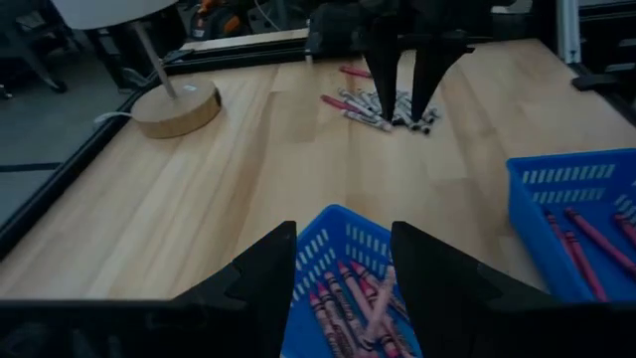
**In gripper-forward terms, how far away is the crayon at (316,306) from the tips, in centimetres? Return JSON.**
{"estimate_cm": 11.3}

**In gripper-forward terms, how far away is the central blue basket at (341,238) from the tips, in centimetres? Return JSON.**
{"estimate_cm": 14.9}

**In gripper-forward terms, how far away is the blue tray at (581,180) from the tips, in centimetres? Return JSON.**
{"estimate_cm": 17.5}

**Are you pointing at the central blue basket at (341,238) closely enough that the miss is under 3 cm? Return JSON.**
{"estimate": false}

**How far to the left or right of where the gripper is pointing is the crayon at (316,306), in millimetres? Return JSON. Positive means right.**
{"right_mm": -13}

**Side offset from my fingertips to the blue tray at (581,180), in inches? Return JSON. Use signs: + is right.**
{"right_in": 8.9}

